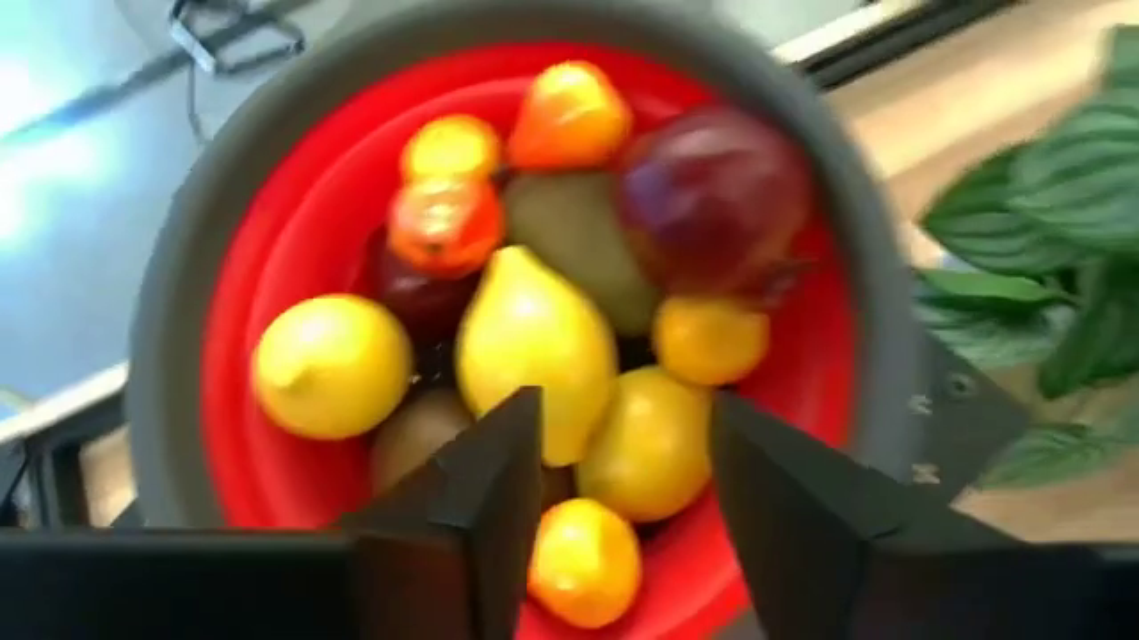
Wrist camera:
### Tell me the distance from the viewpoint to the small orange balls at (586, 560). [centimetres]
14.8

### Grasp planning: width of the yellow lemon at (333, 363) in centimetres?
4.3

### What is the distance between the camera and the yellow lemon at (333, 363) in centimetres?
15.7

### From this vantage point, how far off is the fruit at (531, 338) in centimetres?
15.4

